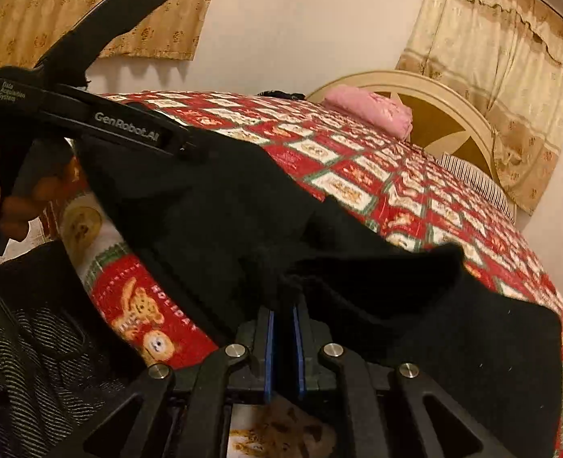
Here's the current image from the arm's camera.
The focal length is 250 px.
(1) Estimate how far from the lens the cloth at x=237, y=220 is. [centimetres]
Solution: 15.8
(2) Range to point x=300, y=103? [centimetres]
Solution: 114.4
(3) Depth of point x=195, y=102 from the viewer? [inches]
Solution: 20.7
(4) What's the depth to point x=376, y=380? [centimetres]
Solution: 6.2
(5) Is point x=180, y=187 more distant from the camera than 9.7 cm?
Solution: Yes
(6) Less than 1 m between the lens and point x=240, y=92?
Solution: No
